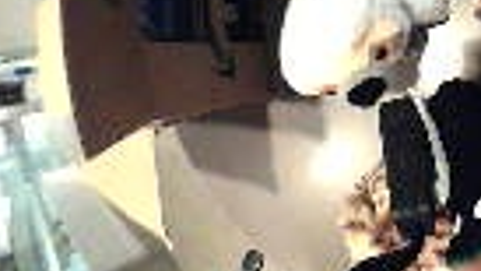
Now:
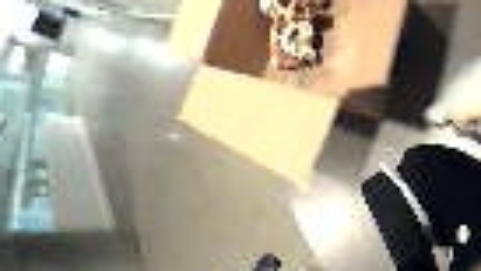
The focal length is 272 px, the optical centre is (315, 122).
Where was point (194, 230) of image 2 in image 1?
[210, 227]
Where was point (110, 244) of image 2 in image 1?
[146, 269]
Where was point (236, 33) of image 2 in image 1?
[99, 56]
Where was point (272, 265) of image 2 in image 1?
[257, 261]
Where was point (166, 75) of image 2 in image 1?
hidden
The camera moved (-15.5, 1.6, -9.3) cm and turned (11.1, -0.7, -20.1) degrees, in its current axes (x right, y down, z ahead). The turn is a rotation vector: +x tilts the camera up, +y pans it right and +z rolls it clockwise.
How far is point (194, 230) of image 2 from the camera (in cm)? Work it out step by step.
In image 1: (210, 227)
Lens distortion: too large to triangulate
Estimated depth ≈ 180.0 cm
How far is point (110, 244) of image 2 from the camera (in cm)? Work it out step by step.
In image 1: (146, 269)
Lens distortion: too large to triangulate
Estimated depth ≈ 203.0 cm
